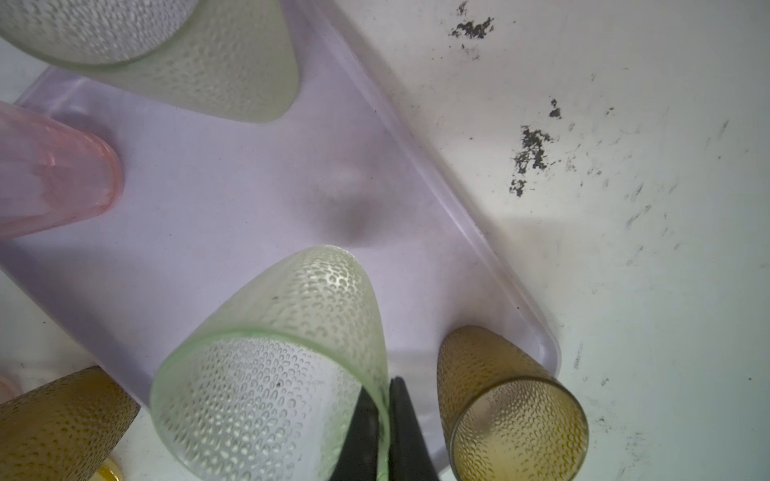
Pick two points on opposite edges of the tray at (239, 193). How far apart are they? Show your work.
Physical span ≈ 27.4 cm
Edges: (106, 369), (418, 144)
Span in pixels = √((418 − 106)² + (369 − 144)²) = 385 px
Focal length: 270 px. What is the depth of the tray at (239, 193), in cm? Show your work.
Depth = focal length × physical span / span in pixels = 270 × 27.4 / 385 = 19.2 cm
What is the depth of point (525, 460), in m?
0.162
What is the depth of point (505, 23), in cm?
18.5
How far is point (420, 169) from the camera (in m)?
0.193
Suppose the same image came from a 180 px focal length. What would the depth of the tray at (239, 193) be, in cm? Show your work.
Depth = focal length × physical span / span in pixels = 180 × 27.4 / 385 = 12.8 cm
